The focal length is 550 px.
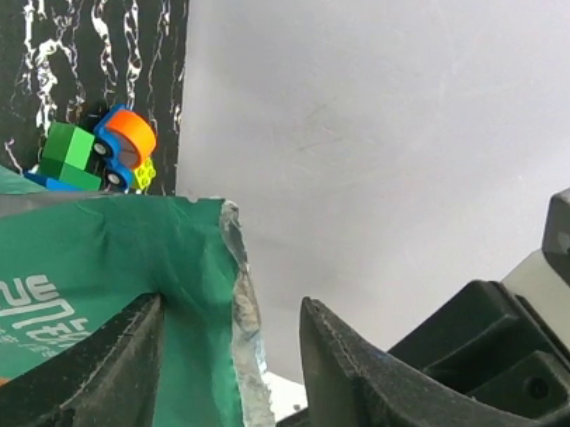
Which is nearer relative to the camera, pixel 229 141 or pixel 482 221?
pixel 482 221

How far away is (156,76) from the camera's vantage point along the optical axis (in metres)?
0.701

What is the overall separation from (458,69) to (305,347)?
22.95 inches

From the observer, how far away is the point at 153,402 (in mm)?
128

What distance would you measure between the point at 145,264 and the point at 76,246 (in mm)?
20

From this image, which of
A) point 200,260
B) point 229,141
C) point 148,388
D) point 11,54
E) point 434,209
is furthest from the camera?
point 229,141

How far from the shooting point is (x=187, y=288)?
147 millimetres

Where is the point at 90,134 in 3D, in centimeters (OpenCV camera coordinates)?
(-21.9, -8.9, 60.6)

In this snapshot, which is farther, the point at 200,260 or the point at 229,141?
the point at 229,141

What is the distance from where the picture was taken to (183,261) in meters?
0.143

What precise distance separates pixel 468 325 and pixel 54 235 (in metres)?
0.161

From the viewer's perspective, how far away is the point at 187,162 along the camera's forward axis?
803 millimetres

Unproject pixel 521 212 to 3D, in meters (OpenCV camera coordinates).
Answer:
(0.275, 0.000, 0.667)

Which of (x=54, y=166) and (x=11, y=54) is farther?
(x=54, y=166)

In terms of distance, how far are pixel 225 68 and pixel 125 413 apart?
0.697 metres

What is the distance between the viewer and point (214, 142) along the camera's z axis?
781mm

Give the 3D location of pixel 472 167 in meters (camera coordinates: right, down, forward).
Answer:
(0.219, -0.053, 0.669)

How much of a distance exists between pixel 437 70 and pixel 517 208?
0.609 ft

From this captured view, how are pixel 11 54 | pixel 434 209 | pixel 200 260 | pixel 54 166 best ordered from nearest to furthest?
pixel 200 260 < pixel 11 54 < pixel 54 166 < pixel 434 209

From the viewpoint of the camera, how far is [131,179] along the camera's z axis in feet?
2.121

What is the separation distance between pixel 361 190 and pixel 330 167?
0.049 metres

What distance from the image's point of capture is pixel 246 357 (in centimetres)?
16.0

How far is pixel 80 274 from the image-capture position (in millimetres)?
150
